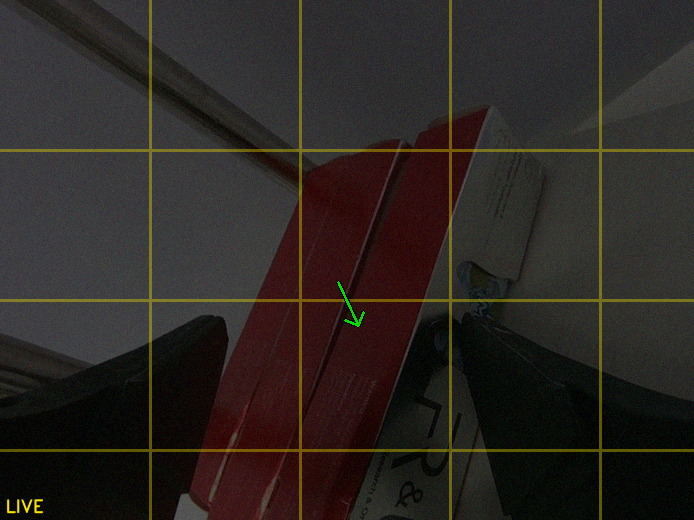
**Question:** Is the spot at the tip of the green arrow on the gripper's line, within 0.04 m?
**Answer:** Yes.

